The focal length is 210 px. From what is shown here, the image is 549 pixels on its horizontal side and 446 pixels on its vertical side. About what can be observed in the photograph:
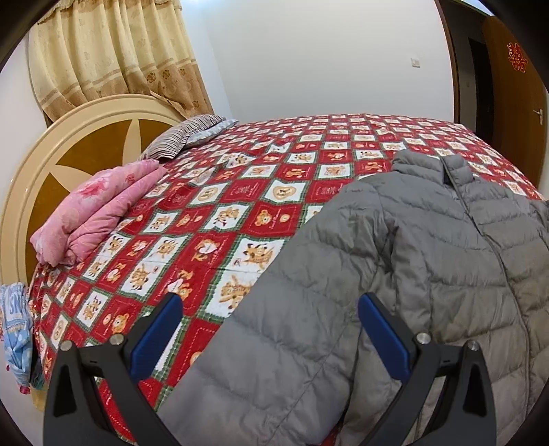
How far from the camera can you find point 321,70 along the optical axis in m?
1.539

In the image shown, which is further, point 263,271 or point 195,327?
point 263,271

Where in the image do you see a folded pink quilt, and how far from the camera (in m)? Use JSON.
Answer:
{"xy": [102, 212], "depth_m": 0.484}

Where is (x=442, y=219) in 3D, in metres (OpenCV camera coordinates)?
(0.244, -0.020, 0.220)

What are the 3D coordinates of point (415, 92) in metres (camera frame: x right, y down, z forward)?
(1.429, -1.379, 1.309)

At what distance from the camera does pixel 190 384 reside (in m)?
0.156

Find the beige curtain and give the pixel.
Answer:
(113, 58)

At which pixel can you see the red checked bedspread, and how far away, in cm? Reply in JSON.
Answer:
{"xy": [240, 206], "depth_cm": 42.9}

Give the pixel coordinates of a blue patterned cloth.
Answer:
(15, 329)

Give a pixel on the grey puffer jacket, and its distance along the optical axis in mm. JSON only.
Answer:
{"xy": [429, 261], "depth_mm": 157}

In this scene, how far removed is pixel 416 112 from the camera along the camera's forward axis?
1.438m

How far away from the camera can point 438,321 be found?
0.414ft

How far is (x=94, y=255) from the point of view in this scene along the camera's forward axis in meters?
0.408

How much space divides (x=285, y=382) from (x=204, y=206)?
40.3 cm

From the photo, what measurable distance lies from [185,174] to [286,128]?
540 millimetres

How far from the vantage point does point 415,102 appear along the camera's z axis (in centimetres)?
138.1

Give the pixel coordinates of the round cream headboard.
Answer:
[79,137]

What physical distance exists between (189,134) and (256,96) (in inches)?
49.87

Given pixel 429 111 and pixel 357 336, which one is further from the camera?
pixel 429 111

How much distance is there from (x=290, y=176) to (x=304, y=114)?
5.969 ft

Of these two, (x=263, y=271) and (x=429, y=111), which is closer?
(x=263, y=271)

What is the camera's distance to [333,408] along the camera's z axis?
0.400 feet

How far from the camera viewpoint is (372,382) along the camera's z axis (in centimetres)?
11.9
